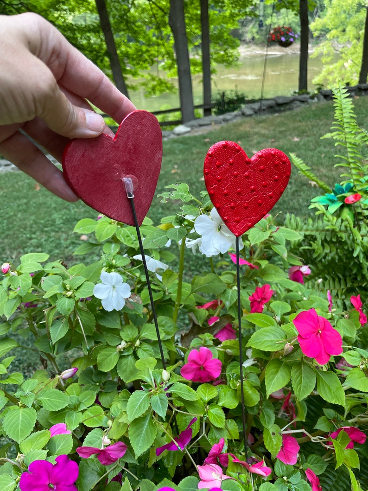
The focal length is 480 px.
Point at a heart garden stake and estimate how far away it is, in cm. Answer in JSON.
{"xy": [244, 200], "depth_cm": 37.1}
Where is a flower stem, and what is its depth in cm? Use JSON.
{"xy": [180, 281], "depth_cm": 48.1}
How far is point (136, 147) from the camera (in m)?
0.38
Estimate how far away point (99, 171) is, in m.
0.38
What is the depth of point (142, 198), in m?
0.40
